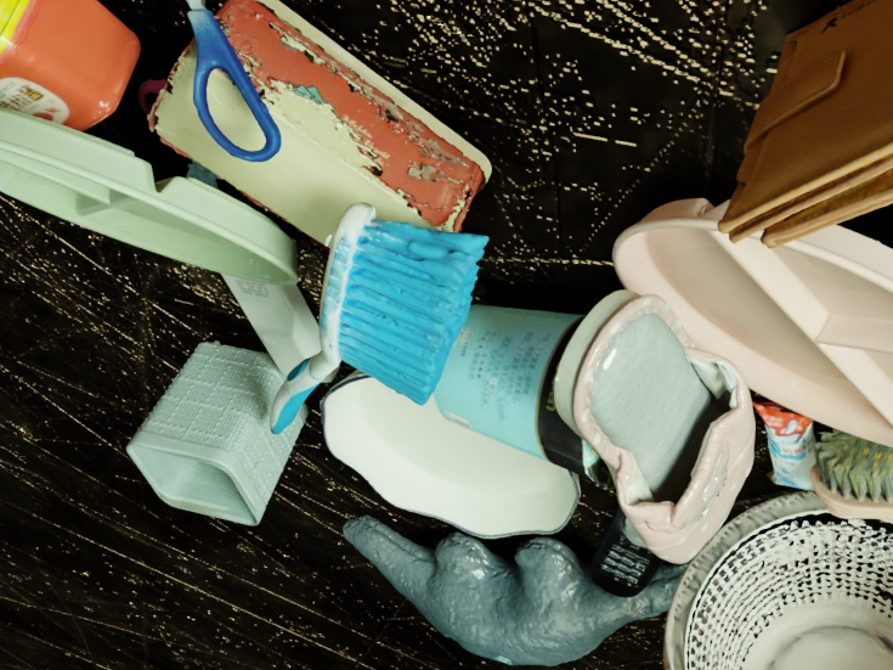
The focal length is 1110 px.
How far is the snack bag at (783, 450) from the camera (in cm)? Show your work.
Edges: (780, 406), (801, 490)
True size parallel to the image plane ≈ 5.7 cm
Size in the image = sqrt((801 - 780)^2 + (490 - 406)^2) = 87 px
Distance from the camera = focal length * true size / size in the image = 1110 * 5.7 / 87 = 72.7 cm
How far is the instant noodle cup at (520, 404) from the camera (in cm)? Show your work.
Edges: (570, 314), (570, 472)
True size parallel to the image plane ≈ 9.9 cm
Size in the image = 472 - 314 = 158 px
Distance from the camera = focal length * true size / size in the image = 1110 * 9.9 / 158 = 69.6 cm
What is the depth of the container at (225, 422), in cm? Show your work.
Edges: (255, 351), (181, 509)
True size parallel to the image plane ≈ 13.6 cm
Size in the image = sqrt((255 - 181)^2 + (509 - 351)^2) = 174 px
Distance from the camera = focal length * true size / size in the image = 1110 * 13.6 / 174 = 86.8 cm
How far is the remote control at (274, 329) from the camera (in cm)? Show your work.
Edges: (224, 274), (285, 377)
True size parallel to the image plane ≈ 8.6 cm
Size in the image = sqrt((285 - 224)^2 + (377 - 274)^2) = 120 px
Distance from the camera = focal length * true size / size in the image = 1110 * 8.6 / 120 = 79.5 cm
